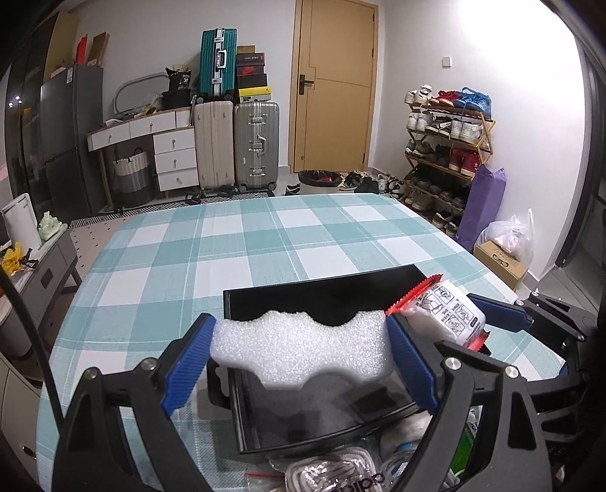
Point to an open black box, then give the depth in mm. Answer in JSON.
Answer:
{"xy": [341, 299], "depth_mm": 192}

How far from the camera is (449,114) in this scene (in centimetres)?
112.6

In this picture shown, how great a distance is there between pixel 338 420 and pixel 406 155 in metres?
1.833

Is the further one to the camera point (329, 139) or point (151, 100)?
point (329, 139)

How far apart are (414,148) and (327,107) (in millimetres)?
990

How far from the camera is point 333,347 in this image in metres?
0.098

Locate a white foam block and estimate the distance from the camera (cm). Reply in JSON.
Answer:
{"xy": [299, 346], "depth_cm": 9.8}

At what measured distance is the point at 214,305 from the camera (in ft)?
0.798

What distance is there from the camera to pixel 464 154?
1.060 metres

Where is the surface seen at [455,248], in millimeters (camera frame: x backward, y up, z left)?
(-379, 7, -298)

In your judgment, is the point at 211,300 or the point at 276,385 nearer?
the point at 276,385

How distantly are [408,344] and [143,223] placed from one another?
0.500 metres

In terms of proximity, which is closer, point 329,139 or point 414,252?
point 414,252

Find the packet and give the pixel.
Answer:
[447,314]

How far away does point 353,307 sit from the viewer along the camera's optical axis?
200mm

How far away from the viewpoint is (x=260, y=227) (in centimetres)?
40.0

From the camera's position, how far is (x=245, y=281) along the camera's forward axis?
0.281m

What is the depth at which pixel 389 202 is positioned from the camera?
55.6 cm

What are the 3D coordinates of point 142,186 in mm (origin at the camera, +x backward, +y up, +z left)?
(-1520, 536, 1292)

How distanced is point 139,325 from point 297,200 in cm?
40.3
